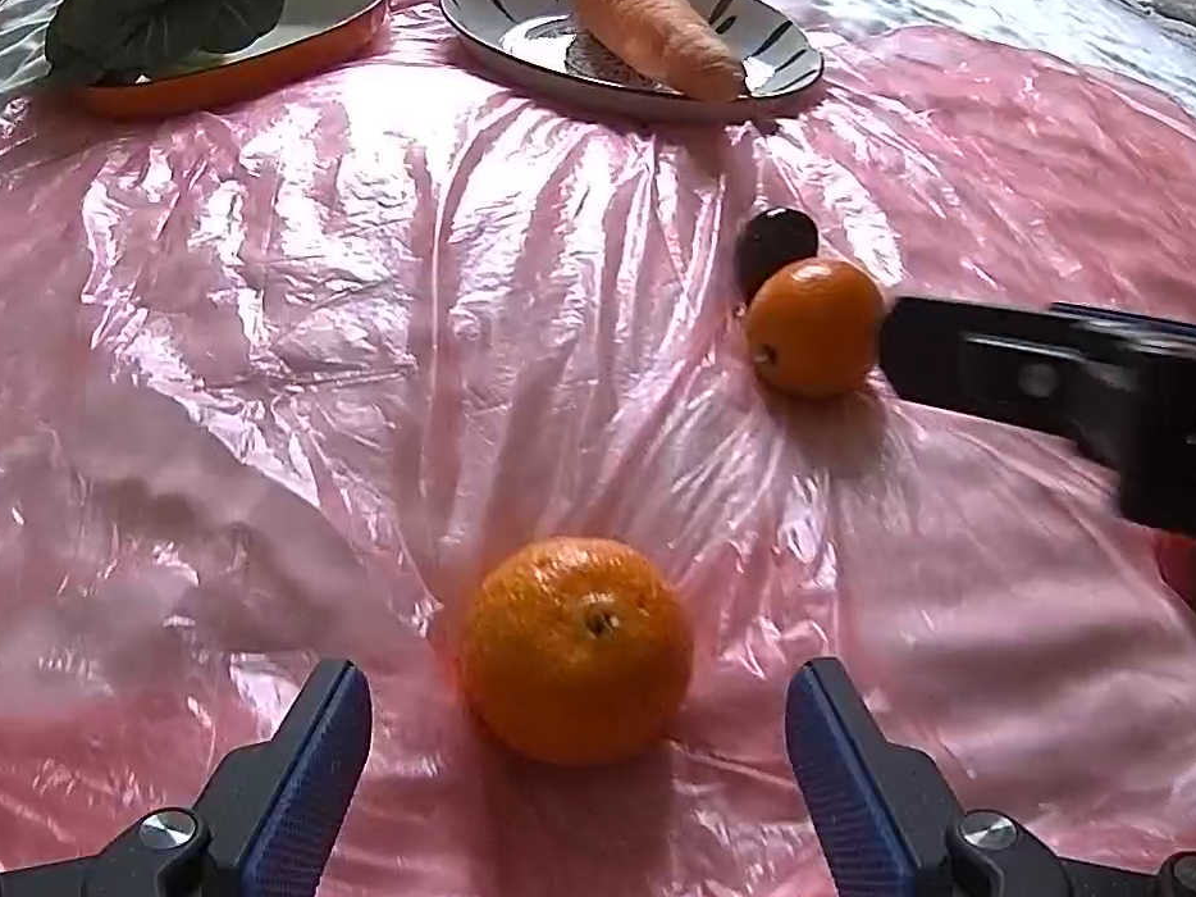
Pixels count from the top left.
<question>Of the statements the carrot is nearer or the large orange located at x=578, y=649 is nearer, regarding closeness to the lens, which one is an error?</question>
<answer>the carrot is nearer</answer>
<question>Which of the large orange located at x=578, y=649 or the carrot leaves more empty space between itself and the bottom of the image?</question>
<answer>the carrot</answer>
